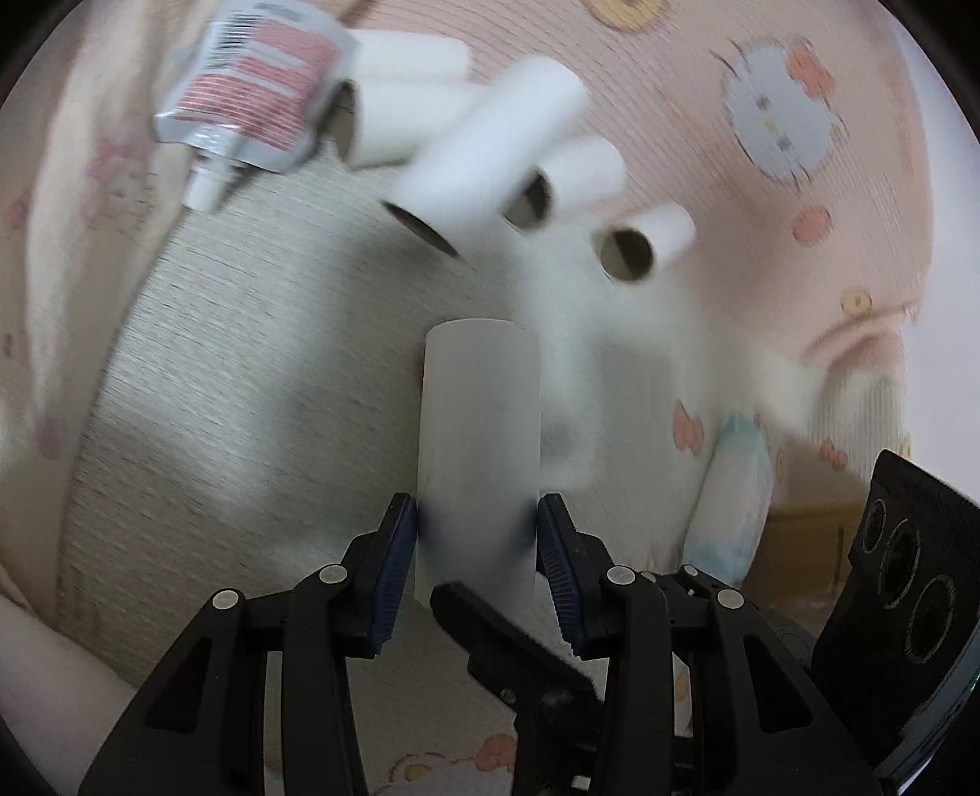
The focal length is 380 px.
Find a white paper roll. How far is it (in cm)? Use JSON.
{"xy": [481, 388], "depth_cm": 11.3}
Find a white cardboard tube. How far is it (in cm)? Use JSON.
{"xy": [580, 172], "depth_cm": 17.3}
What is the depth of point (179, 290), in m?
0.101
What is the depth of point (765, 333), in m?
0.407
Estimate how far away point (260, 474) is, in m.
0.113
